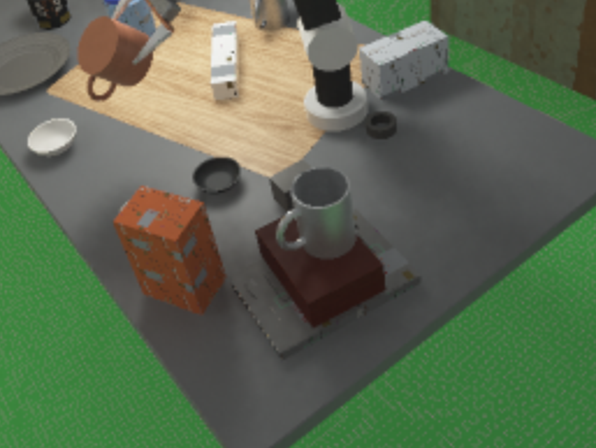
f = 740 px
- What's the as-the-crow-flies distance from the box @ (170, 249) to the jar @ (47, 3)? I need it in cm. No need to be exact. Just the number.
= 89
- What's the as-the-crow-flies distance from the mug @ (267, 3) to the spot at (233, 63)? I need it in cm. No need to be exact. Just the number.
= 17
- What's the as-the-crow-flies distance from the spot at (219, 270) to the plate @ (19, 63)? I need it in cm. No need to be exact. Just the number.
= 79
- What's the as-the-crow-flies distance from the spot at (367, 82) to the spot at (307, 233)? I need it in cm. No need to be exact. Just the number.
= 44
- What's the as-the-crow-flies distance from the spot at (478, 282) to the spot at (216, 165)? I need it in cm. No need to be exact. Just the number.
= 44
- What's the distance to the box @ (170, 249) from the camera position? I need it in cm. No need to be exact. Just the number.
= 90
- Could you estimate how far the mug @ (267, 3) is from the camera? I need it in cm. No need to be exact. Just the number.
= 139
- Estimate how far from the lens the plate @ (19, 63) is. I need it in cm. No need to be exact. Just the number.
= 148
